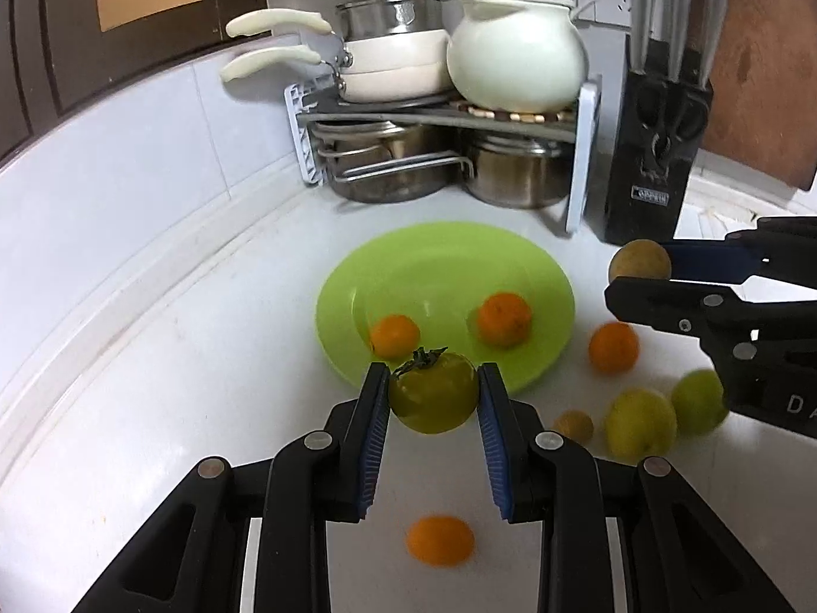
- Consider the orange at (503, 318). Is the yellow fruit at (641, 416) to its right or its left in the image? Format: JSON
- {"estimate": "right"}
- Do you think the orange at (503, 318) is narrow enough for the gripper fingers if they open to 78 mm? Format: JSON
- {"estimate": true}
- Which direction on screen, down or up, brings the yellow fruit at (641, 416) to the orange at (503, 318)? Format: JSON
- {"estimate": "up"}
